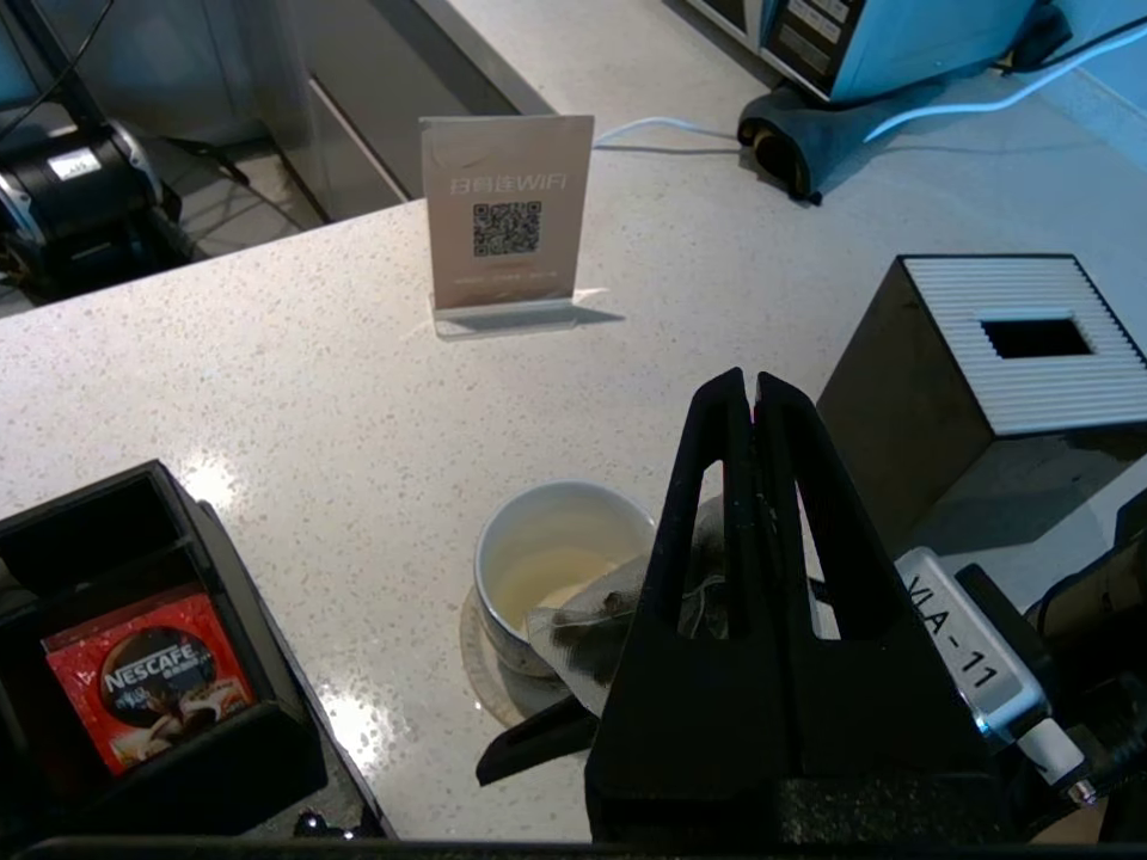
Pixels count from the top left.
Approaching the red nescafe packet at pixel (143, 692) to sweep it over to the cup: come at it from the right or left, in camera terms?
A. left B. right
A
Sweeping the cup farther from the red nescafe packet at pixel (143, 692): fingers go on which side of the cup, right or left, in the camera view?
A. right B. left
B
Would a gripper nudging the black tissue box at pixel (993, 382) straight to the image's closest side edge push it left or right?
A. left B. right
B
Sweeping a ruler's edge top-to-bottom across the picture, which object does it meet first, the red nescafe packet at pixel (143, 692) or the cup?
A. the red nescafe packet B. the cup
B
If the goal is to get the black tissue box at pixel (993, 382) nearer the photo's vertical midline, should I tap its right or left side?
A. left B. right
B
